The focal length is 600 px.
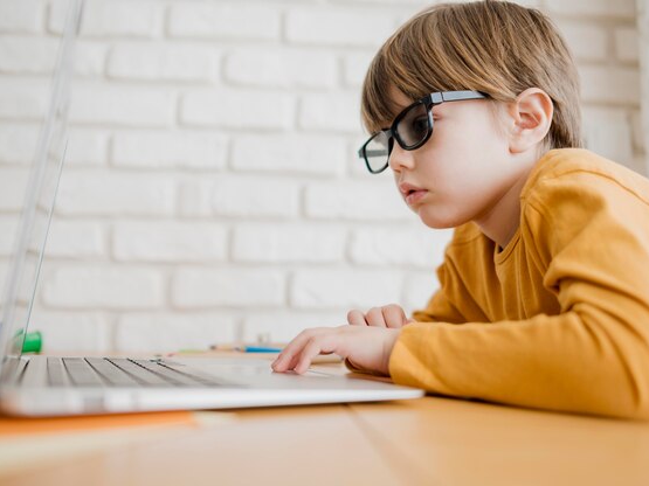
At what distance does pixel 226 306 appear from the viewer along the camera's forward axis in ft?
4.41

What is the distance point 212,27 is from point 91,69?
0.96 ft

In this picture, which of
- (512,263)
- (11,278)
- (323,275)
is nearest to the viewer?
(11,278)

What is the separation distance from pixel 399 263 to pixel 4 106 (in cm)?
96

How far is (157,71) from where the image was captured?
1394mm

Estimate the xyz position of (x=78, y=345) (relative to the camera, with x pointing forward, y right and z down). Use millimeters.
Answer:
(1292, -524, 219)

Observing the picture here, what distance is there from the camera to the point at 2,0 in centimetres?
138

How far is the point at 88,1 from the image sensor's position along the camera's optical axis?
1383 millimetres

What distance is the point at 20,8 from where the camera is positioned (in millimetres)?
1386

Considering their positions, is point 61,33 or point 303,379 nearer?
point 303,379

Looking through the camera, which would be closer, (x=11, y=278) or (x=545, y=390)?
(x=11, y=278)

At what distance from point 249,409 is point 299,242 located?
91 centimetres

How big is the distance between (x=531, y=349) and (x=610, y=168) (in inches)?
9.2

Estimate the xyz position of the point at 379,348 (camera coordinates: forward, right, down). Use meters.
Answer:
(0.63, 0.06, 0.11)

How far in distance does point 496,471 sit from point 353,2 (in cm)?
133

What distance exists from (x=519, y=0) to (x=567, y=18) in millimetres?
122

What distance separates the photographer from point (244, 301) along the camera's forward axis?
1.34 meters

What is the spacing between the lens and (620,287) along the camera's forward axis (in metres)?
0.52

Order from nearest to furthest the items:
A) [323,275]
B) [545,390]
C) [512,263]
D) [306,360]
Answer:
[545,390] < [306,360] < [512,263] < [323,275]

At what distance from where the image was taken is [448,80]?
33.7 inches

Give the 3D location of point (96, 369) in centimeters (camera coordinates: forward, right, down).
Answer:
(60, -23, 13)

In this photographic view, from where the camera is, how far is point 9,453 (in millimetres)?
300

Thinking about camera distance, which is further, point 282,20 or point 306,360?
point 282,20
